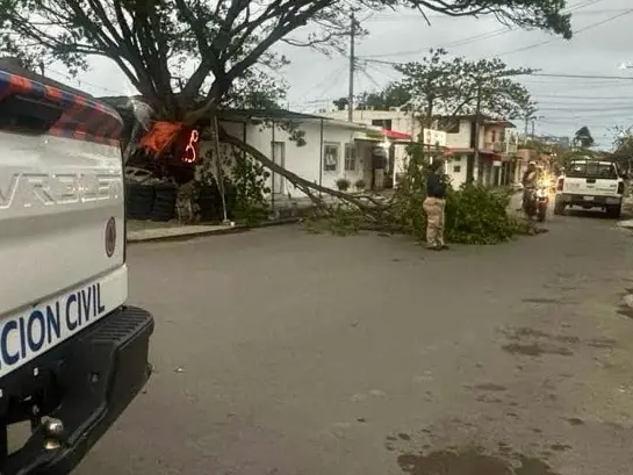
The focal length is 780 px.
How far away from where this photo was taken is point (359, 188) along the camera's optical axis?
3457 cm

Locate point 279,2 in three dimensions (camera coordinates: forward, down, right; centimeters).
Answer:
(1913, -566, -92)

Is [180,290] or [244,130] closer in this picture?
[180,290]

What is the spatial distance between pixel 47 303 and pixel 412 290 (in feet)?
24.5

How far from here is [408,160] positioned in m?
19.2

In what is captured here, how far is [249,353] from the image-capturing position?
20.5 feet

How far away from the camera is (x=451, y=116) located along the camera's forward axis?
47.4 m

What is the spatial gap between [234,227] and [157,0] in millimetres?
5500

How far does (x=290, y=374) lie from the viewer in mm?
5687

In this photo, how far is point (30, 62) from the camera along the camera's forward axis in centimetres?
1881

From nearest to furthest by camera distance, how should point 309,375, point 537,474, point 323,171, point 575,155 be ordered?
point 537,474 → point 309,375 → point 323,171 → point 575,155

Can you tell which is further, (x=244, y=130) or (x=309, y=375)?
(x=244, y=130)

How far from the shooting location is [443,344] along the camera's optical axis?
6.84 metres

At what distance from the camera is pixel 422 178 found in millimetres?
18171

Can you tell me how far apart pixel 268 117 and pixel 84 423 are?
19236 millimetres

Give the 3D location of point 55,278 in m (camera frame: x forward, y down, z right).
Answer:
(2.72, 0.14, -0.93)

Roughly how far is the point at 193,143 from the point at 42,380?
640 inches

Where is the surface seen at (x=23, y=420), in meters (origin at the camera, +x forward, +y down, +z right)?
(2.72, 0.66, -1.06)

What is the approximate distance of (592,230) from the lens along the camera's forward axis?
855 inches

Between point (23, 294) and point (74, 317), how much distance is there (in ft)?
1.58

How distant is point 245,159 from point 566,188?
40.9ft

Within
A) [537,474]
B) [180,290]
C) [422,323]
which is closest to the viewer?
[537,474]

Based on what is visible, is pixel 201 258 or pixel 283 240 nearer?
pixel 201 258
